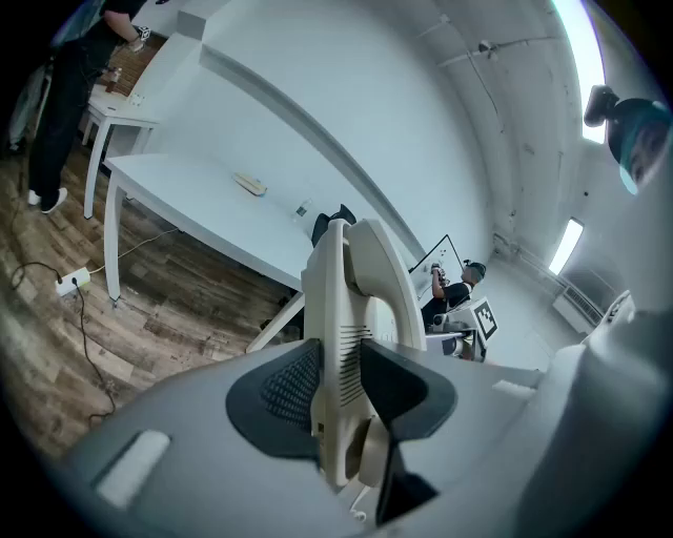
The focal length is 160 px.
Measured from the camera, the spot at pixel column 284, row 356 is 8.6 cm away.
The depth of the spot at pixel column 278, row 338 is 119.5 cm.
Of the spot at pixel column 226, row 257 and the spot at pixel column 474, row 225, the shallower in depth is the spot at pixel column 226, row 257.
Measured point to point, the spot at pixel column 284, row 356 and the spot at pixel column 453, row 159 are 257.0 cm apart.
The photo places the spot at pixel column 378, row 266 at a depth of 12.4 cm.
Taking depth into account, the spot at pixel column 226, row 257 and the spot at pixel column 474, row 225 are 372.4 cm apart.
From the lens, the spot at pixel column 281, row 358 is about 8.2 cm away.
